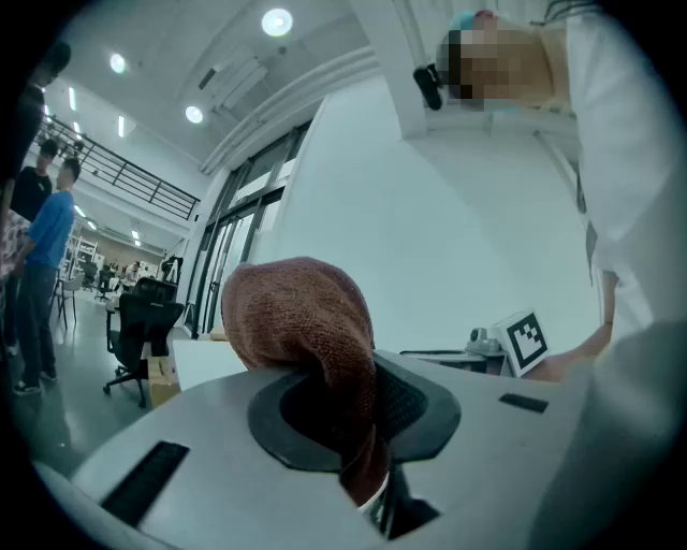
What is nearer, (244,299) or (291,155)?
(244,299)

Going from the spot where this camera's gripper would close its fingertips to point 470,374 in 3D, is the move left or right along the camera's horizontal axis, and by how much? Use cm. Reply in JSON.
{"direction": "right", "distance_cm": 5.3}

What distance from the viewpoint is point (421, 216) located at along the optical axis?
0.836 m

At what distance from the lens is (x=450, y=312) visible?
0.658m

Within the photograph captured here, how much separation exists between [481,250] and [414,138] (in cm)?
101.9

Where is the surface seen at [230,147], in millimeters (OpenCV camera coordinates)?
(-3175, -3445, 3236)

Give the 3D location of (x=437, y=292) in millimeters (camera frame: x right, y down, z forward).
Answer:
(433, 94, 707)

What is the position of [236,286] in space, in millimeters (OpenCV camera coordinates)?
(-71, 9, 94)

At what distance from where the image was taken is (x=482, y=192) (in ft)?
2.299

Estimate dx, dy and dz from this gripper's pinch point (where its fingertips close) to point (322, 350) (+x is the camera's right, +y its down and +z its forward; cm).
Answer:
(-2.0, -1.4, -3.2)

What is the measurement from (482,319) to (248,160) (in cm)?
532.9

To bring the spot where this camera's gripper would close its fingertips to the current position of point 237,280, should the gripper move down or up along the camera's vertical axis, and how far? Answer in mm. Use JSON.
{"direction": "up", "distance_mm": 48}

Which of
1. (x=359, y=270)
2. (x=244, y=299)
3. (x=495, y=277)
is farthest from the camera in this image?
(x=359, y=270)

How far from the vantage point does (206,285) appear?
8.402 feet

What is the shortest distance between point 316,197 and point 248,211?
1856mm

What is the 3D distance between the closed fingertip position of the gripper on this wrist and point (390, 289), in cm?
73.9

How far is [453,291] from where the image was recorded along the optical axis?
0.675 m

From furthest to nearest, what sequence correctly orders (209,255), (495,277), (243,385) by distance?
(209,255), (495,277), (243,385)

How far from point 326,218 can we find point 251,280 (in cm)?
113.6

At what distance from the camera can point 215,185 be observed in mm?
3483

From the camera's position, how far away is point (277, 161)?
2.528 meters

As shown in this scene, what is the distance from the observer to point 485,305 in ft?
1.938

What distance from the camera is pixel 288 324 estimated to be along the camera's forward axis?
0.262 ft

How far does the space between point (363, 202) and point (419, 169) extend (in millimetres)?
441

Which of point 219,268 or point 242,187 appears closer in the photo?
point 219,268

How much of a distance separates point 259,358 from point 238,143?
5.458m
